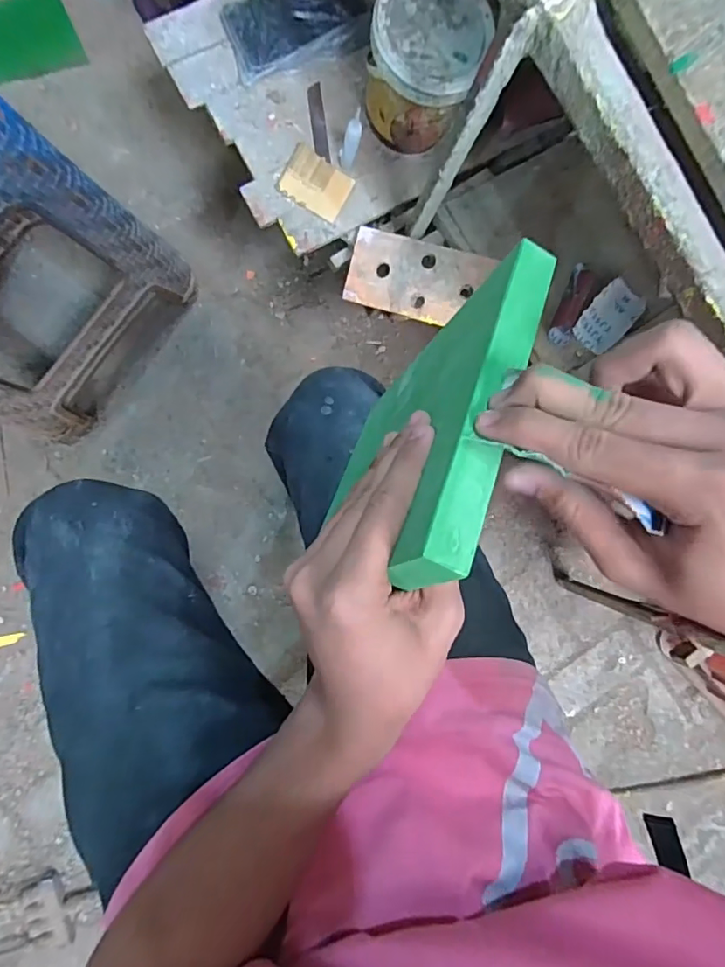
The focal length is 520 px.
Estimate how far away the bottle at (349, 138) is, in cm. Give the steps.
Edges: (361, 106), (343, 169)
Actual size ~ 7.6 cm
Size in the image = sqrt((361 - 343)**2 + (169 - 106)**2) = 66 px
Distance from the camera = focal length * actual size / size in the image = 520 * 7.6 / 66 = 59.9 cm
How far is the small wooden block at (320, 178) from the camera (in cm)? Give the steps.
Edges: (285, 166), (345, 202)
Actual size ~ 8.7 cm
Size in the image = sqrt((345 - 285)**2 + (202 - 166)**2) = 70 px
Distance from the camera = focal length * actual size / size in the image = 520 * 8.7 / 70 = 64.6 cm
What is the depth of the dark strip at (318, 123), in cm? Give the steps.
Edges: (315, 82), (326, 161)
Actual size ~ 9.8 cm
Size in the image = sqrt((326 - 315)**2 + (161 - 82)**2) = 80 px
Distance from the camera = focal length * actual size / size in the image = 520 * 9.8 / 80 = 63.7 cm
